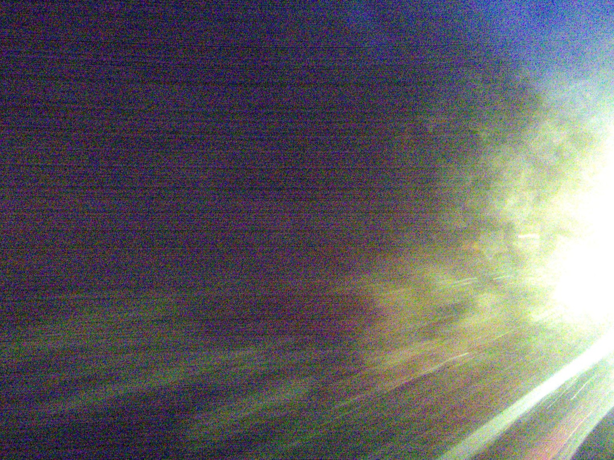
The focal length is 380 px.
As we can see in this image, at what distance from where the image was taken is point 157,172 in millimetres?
6508

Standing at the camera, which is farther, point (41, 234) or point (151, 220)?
point (151, 220)

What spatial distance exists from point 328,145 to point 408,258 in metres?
3.90

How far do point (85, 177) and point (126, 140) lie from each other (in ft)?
8.57

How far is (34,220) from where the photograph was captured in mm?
4272

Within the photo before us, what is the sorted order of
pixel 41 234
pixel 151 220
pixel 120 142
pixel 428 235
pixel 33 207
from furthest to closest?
1. pixel 428 235
2. pixel 120 142
3. pixel 151 220
4. pixel 33 207
5. pixel 41 234

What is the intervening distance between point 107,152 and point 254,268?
3635mm

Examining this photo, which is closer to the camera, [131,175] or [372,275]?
[372,275]

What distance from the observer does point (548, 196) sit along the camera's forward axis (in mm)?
14045

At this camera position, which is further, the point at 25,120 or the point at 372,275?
the point at 25,120

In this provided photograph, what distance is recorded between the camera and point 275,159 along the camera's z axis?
972 cm

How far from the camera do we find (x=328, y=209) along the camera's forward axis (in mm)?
8266

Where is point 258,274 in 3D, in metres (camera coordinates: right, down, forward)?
(-0.65, 0.57, 5.13)

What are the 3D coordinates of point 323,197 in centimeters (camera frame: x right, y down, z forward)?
(36, -67, 833)

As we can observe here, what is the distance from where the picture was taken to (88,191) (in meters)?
5.18

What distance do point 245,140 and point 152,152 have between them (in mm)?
2884

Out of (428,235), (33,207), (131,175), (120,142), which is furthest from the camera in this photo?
(428,235)

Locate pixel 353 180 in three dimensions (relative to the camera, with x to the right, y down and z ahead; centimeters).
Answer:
(112, -115, 912)

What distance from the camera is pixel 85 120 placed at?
7.30 metres

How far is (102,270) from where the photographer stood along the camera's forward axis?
13.0 feet

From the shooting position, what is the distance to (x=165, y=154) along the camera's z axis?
6.77 m

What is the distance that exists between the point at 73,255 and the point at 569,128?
3439 cm

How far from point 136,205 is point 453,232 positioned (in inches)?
280
